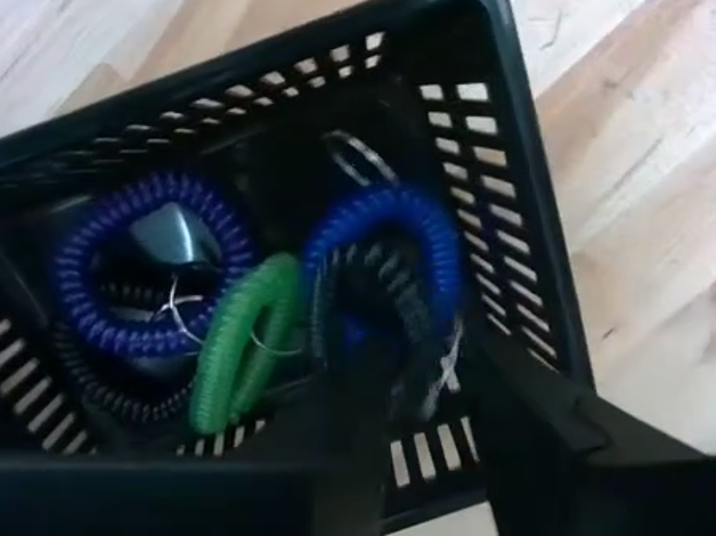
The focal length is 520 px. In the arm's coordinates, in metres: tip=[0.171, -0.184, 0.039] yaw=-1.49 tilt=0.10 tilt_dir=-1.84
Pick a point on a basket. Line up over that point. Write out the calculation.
Basket: pixel (515, 201)
Spot straight below the gripper: (418, 308)
Error right in the image ≈ 0.017 m
Error up in the image ≈ 0.029 m
Image right, in the arm's axes = (cos(yaw), sin(yaw)) = (cos(-1.49), sin(-1.49)) = (0.081, -0.997)
Image up, in the arm's axes = (-sin(yaw), cos(yaw)) = (0.997, 0.081)
Move = error right × image right + error up × image up = 0.017 × (0.081, -0.997) + 0.029 × (0.997, 0.081) = (0.030, -0.015) m
New position = tip + move = (0.171, -0.184) + (0.030, -0.015) = (0.201, -0.199) m
Distance to move = √(0.030² + (-0.015)²) = 0.034 m
Lined up before the move (within 0.02 m)? 0.034 ≥ 0.02, so no
